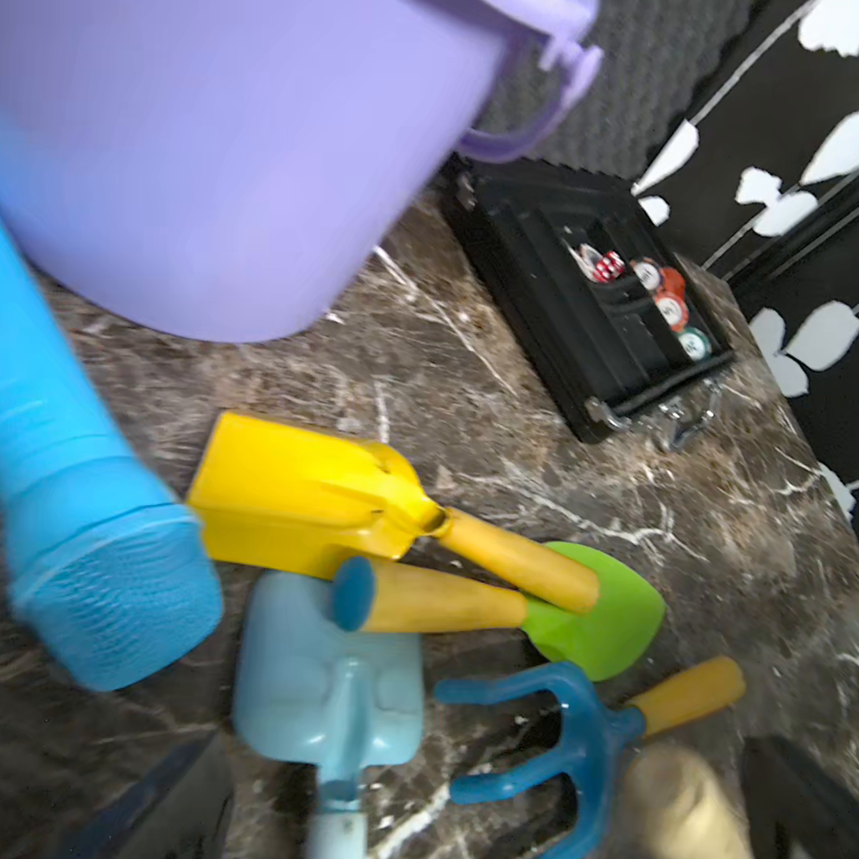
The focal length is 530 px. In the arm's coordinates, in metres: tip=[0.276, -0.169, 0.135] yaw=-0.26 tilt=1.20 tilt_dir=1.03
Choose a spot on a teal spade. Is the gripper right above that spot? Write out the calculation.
Teal spade: at (330, 696)
Spot straight below the gripper: (267, 817)
Offset right in the picture ~ 0.005 m
Offset up in the picture ~ 0.031 m
Picture right, in the arm's axes = (cos(yaw), sin(yaw)) = (cos(-0.26), sin(-0.26)) = (0.966, -0.257)
Picture up, in the arm's axes = (-sin(yaw), cos(yaw)) = (0.257, 0.966)
Move = offset right * picture right + offset up * picture up = 0.005 * (0.966, -0.257) + 0.031 * (0.257, 0.966) = (0.013, 0.029) m
Goal = tip + move = (0.276, -0.169) + (0.013, 0.029) = (0.289, -0.140) m
Length of the move = sqrt(0.013**2 + 0.029**2) = 0.032 m
Lined up (within 0.02 m)? 0.032 >= 0.02, so no
